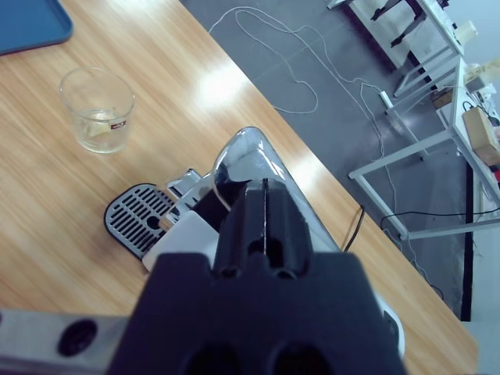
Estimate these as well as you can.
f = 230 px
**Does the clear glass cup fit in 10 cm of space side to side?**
Yes.

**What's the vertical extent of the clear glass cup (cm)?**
8.3 cm.

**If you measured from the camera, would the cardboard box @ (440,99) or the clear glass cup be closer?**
The clear glass cup.

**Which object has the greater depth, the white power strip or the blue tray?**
The white power strip.

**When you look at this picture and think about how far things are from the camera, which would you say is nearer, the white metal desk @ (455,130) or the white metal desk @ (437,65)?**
The white metal desk @ (455,130).

